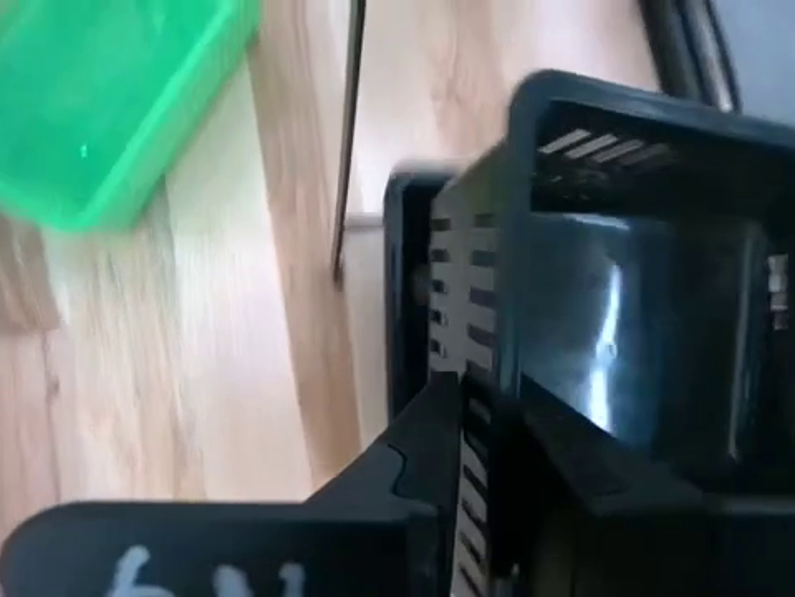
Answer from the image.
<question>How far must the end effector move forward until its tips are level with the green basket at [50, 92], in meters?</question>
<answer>Looks like 0.159 m.</answer>
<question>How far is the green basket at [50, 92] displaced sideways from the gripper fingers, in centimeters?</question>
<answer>Approximately 17.6 cm to the left.</answer>
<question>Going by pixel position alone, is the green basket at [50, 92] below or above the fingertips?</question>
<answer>The green basket at [50, 92] appears above the fingertips in the image.</answer>
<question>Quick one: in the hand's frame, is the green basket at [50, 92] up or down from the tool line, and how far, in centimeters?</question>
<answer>Go 5.9 cm up.</answer>
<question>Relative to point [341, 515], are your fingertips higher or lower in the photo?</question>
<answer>In the photo, the fingertips appear higher than point [341, 515].</answer>
